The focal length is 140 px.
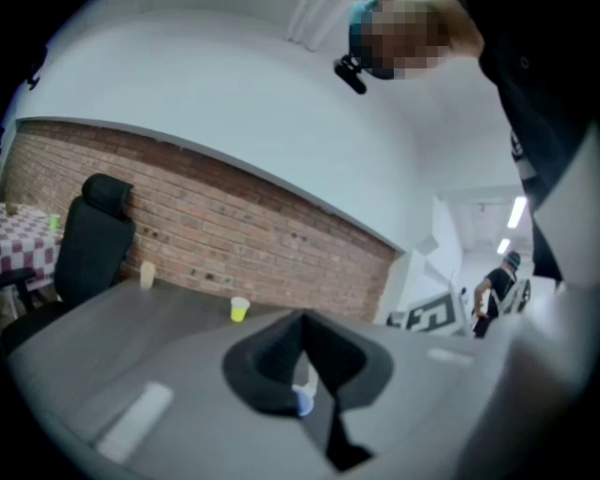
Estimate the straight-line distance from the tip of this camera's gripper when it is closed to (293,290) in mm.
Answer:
746

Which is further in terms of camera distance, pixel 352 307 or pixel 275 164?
pixel 352 307

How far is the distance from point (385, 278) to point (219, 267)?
138.7 centimetres

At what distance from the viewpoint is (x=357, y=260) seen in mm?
1028

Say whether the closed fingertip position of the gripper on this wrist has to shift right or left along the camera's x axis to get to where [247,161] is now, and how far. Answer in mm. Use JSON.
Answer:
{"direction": "left", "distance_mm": 236}

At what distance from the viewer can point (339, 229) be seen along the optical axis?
3.077ft

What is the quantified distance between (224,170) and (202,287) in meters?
0.592

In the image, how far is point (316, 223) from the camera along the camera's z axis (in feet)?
2.811

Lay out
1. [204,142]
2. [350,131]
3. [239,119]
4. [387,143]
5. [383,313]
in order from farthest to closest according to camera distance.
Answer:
[383,313] > [387,143] > [350,131] > [239,119] > [204,142]

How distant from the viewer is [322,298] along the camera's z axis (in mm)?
904

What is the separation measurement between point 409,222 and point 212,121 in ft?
5.329

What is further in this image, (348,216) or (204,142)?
(348,216)

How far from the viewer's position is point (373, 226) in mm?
898

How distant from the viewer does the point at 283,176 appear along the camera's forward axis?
617 millimetres

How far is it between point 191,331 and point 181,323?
0.047 meters

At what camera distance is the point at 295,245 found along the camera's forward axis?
0.804 meters

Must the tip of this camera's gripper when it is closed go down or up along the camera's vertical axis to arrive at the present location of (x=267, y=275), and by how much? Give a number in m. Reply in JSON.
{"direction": "down", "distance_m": 0.142}

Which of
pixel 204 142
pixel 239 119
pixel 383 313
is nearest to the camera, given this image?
pixel 204 142

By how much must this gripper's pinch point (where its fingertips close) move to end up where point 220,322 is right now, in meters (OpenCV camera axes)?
(-0.298, 0.254, 0.324)

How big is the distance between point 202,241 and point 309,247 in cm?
57.7

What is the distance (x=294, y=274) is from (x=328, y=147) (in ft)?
2.490

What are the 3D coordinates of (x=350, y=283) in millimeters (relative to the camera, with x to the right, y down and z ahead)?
(376, 337, 1008)

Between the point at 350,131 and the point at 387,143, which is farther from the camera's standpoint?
the point at 387,143

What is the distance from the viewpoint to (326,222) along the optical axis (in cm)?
88.8

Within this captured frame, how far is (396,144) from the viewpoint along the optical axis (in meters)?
1.057

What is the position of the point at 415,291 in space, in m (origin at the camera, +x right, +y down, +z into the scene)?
(1.221, 0.551, 1.202)

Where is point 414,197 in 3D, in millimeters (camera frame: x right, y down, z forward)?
(1200, -438, 1214)
